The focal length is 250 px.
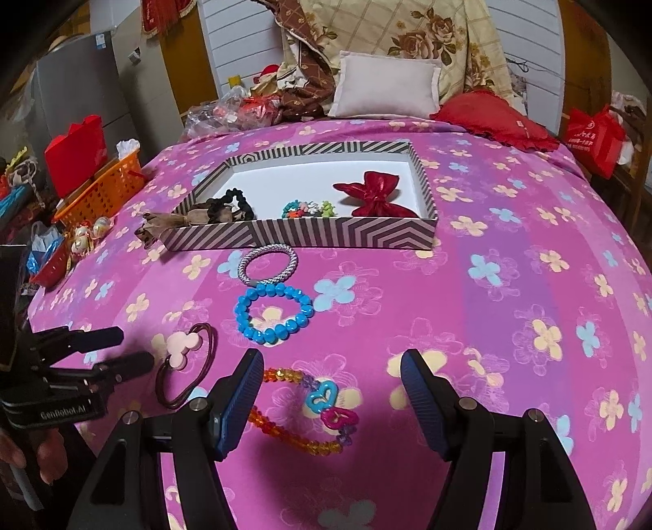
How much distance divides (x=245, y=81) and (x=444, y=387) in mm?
1463

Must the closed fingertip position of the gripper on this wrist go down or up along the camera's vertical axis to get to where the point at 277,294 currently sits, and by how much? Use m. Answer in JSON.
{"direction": "up", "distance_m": 0.032}

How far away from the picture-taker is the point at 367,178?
0.286m

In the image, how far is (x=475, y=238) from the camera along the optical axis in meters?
0.238

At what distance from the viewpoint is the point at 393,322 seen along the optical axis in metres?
0.188

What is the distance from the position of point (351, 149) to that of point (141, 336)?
0.399 m

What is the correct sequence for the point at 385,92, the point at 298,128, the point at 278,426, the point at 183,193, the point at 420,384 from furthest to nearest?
the point at 385,92, the point at 298,128, the point at 183,193, the point at 278,426, the point at 420,384

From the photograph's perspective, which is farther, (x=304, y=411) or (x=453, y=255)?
(x=453, y=255)

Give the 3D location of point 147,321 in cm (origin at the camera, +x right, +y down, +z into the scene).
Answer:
(-19.6, 3.5, 22.0)

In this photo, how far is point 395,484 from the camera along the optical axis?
0.113m

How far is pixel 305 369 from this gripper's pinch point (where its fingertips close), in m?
0.051

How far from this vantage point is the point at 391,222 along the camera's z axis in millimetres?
212

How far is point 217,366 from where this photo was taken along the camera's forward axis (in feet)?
0.591

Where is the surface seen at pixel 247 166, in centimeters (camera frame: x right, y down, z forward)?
(-15.2, -23.1, 41.3)

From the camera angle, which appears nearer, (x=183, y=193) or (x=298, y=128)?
(x=183, y=193)

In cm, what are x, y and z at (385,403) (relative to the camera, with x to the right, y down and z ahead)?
(3.7, 7.4, 14.8)

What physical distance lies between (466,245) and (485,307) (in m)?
0.079

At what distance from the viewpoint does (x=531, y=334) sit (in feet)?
0.517

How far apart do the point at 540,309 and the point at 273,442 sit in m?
0.245

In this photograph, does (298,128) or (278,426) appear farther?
(298,128)

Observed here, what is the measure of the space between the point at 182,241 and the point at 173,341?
139 millimetres

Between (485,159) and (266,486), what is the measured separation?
1.926ft

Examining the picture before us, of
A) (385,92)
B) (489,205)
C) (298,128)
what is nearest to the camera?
(489,205)

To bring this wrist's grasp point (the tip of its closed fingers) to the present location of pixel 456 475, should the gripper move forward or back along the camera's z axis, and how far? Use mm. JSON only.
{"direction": "back", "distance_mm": 85}

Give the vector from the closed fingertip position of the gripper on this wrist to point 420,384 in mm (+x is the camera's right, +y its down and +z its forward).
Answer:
(35, 1, -39)

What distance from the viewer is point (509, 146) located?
1.460 ft

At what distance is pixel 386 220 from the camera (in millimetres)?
211
